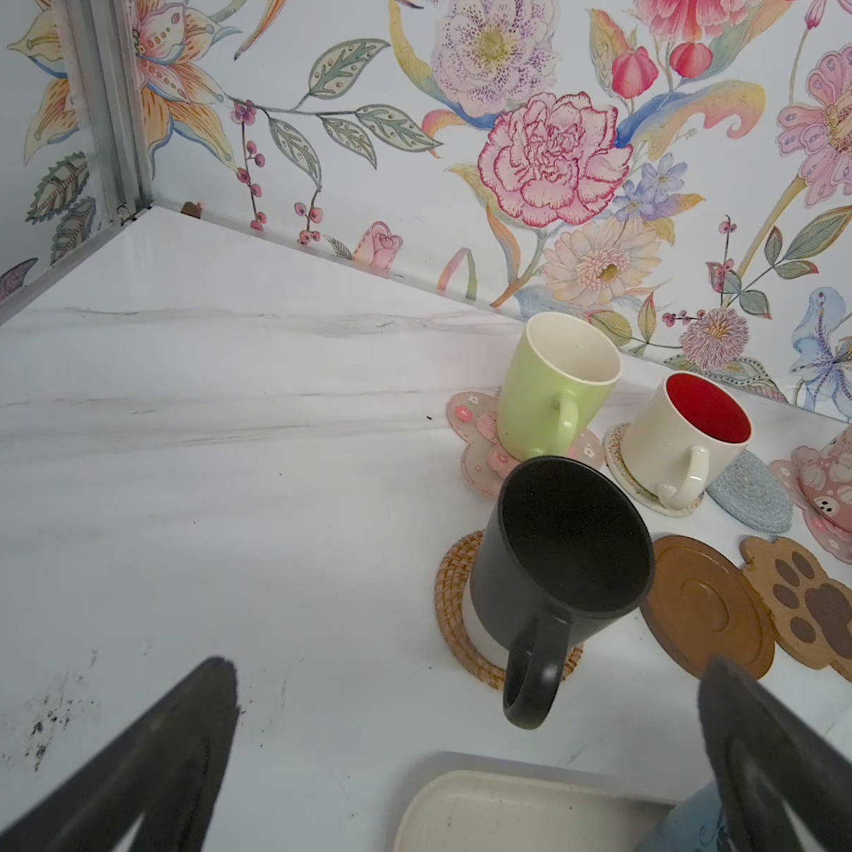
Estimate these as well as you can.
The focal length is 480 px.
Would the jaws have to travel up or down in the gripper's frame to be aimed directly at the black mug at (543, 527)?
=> To aim directly at the black mug at (543, 527), the end effector must shift, in its own frame, down.
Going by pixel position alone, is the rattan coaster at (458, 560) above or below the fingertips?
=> In the shot, the rattan coaster at (458, 560) is above the fingertips.
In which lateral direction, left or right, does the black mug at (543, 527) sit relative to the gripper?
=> Should be right.
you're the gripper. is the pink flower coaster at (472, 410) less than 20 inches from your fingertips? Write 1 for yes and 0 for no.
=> 1
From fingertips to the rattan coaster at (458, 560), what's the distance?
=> Something like 247 millimetres.
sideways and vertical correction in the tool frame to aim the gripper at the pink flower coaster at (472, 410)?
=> Shift 9 millimetres to the right and 110 millimetres down.
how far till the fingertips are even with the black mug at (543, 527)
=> About 177 millimetres, forward only.
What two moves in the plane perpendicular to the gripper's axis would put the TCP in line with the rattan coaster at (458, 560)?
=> In the gripper frame, pointing the fingers straight at the rattan coaster at (458, 560) calls for a shift of 4 millimetres to the left and 149 millimetres down.
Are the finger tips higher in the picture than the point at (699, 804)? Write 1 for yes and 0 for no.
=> 1.
